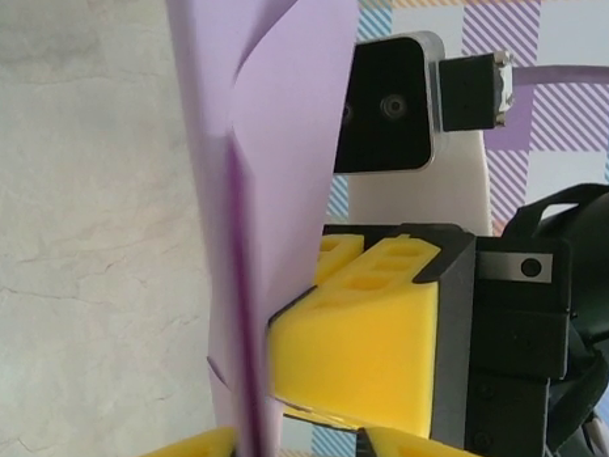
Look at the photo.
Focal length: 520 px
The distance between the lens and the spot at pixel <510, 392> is 14.8cm.
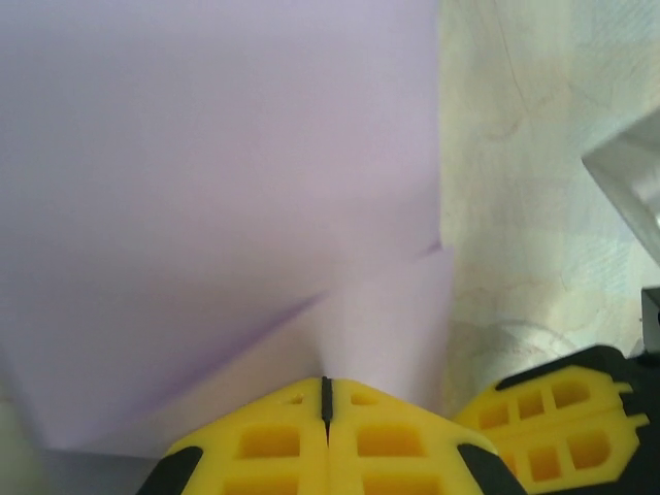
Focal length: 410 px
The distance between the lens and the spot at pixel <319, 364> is 9.4cm.
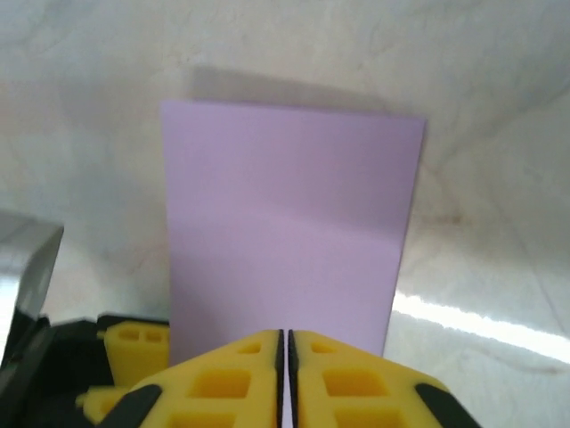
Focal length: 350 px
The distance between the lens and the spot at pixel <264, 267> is 15.8cm.
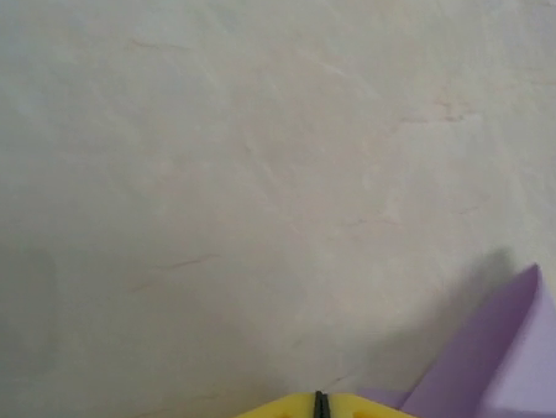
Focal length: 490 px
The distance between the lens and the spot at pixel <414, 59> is 13.6cm.
